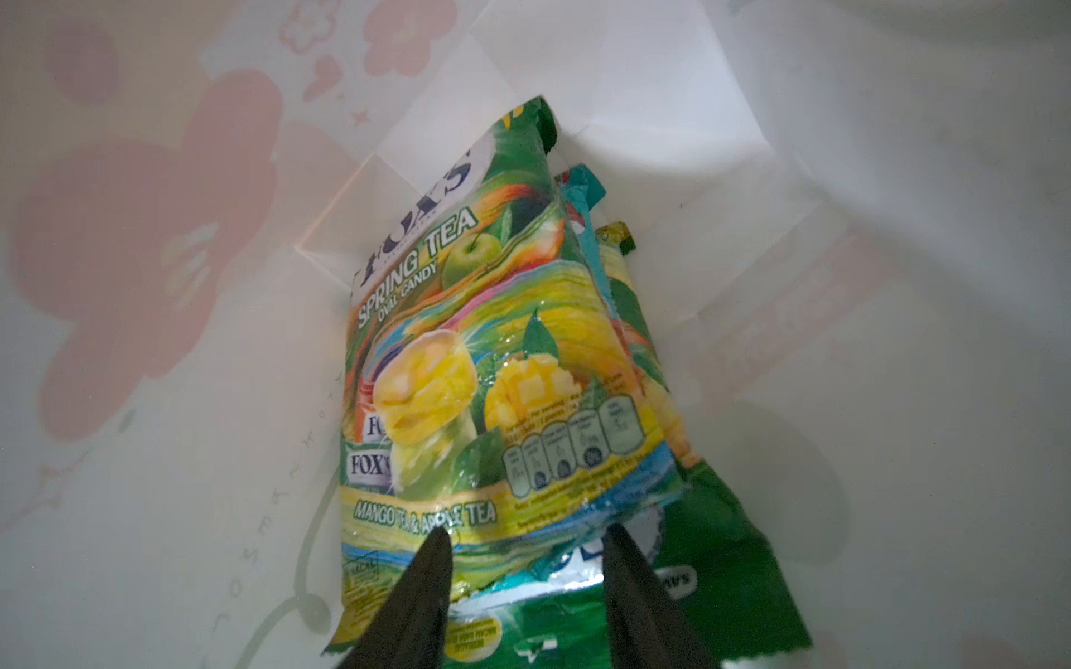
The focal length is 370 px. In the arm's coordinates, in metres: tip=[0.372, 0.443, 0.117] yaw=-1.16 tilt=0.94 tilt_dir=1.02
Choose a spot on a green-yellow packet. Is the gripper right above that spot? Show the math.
Green-yellow packet: pixel (464, 358)
Going straight down, the gripper lands at: (549, 536)
Gap right in the image ≈ -0.029 m
Gap up in the image ≈ 0.050 m
Image right, in the arm's axes = (cos(yaw), sin(yaw)) = (cos(-1.16), sin(-1.16)) = (0.399, -0.917)
Image up, in the arm's axes = (-sin(yaw), cos(yaw)) = (0.917, 0.399)
Move = gap right · image right + gap up · image up = -0.029 · (0.399, -0.917) + 0.050 · (0.917, 0.399) = (0.034, 0.047) m
Goal = tip + move = (0.372, 0.443) + (0.034, 0.047) = (0.406, 0.490) m
Distance to move = √(0.034² + 0.047²) = 0.058 m
Lined up (within 0.02 m)? 0.058 ≥ 0.02, so no
